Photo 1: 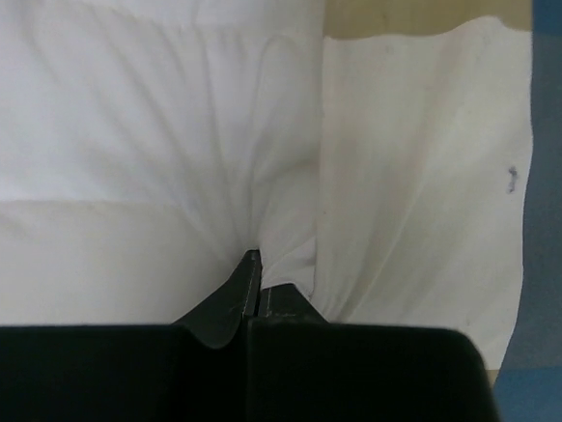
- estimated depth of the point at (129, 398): 3.0 centimeters
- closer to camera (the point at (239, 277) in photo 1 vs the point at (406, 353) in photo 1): the point at (406, 353) in photo 1
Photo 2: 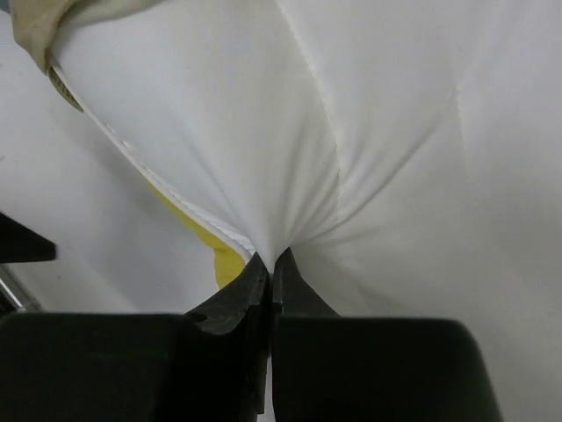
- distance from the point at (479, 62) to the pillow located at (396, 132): 6.9 centimeters
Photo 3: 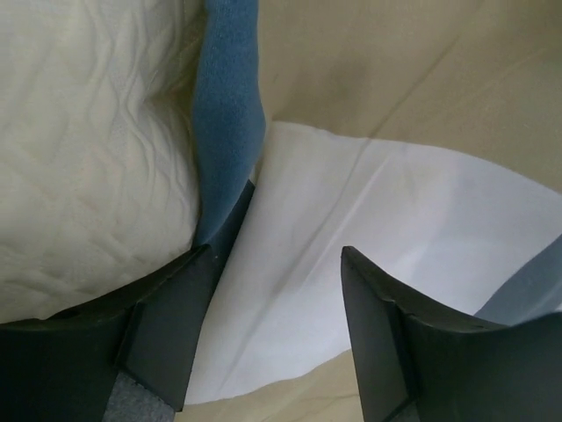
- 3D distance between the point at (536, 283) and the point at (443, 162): 11.1 centimeters
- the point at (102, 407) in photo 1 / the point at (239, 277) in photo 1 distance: 8.3 centimeters
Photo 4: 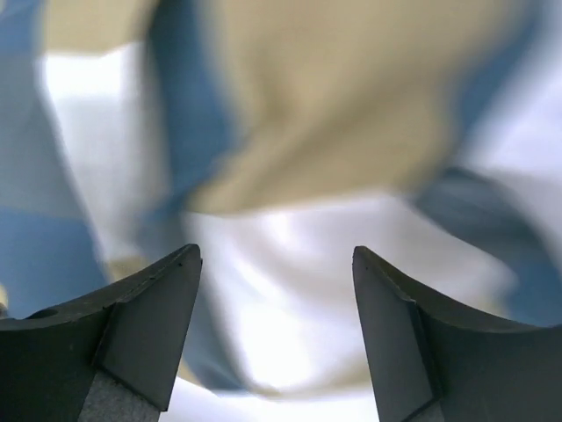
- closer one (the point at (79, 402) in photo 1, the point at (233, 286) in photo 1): the point at (79, 402) in photo 1
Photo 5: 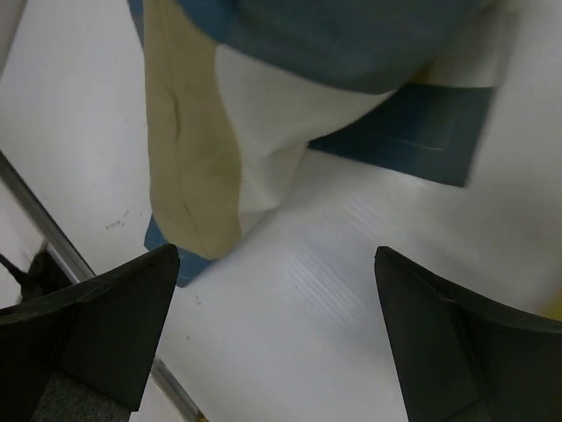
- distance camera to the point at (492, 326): 6.6 centimeters
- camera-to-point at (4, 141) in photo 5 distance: 42.5 centimeters
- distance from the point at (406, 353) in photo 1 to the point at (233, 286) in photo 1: 7.6 centimeters
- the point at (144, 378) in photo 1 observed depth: 3.1 centimeters
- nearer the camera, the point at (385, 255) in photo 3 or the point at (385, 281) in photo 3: the point at (385, 281) in photo 3
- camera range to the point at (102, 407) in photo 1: 2.9 centimeters
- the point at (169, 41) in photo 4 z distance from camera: 23.5 centimeters
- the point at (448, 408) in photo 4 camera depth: 6.7 centimeters
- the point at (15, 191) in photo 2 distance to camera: 35.6 centimeters
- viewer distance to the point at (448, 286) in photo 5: 9.8 centimeters
